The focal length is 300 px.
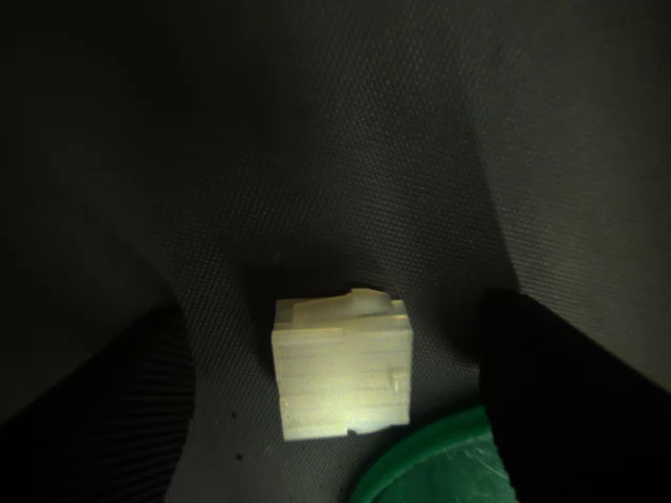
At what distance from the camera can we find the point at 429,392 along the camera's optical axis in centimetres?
10.1

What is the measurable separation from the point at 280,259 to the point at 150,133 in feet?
0.281

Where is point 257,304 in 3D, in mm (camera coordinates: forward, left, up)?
(95, 27, -15)

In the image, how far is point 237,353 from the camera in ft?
0.316

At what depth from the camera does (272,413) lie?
0.100m

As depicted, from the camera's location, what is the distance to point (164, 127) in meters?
0.086

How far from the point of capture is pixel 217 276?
3.68 inches

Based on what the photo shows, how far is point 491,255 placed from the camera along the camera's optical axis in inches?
3.79

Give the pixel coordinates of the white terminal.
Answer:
(340,366)

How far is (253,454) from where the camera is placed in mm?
102

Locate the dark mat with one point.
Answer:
(346, 136)

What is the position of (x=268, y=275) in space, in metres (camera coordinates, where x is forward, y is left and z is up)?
(0.094, 0.022, -0.005)

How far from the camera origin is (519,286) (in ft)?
0.319

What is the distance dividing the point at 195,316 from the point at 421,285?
0.264 ft

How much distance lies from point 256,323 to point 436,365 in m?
0.067
